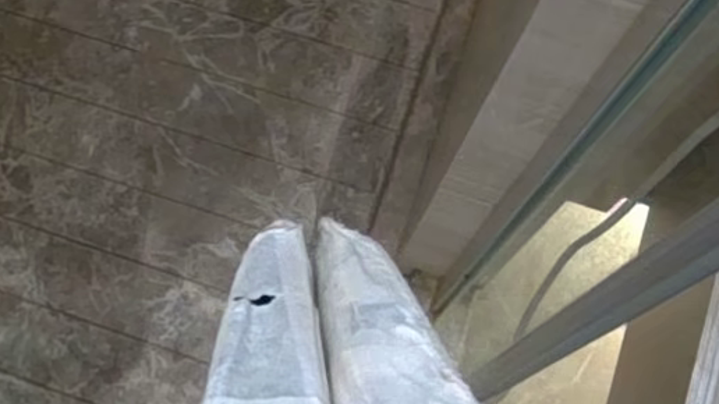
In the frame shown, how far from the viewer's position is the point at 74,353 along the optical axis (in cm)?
84.8

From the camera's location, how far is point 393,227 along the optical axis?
3.109 feet

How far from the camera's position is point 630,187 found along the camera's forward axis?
0.734m

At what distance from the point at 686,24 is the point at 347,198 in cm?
54.1

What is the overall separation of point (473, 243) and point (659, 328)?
189 millimetres

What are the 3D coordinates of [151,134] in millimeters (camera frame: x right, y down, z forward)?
(-223, -72, 951)

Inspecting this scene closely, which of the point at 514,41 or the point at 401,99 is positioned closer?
the point at 514,41

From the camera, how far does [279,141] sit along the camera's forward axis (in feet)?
3.177

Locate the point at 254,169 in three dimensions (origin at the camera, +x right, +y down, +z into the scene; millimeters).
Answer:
(-113, -33, 952)

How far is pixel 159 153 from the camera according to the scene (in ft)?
3.097

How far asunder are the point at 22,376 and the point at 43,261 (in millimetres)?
121

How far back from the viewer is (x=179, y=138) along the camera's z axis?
0.954 m

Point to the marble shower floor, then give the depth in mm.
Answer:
(119, 60), 982 mm

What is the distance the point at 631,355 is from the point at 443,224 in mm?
195

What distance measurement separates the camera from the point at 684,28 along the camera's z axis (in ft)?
1.450

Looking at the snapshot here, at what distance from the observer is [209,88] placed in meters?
0.983
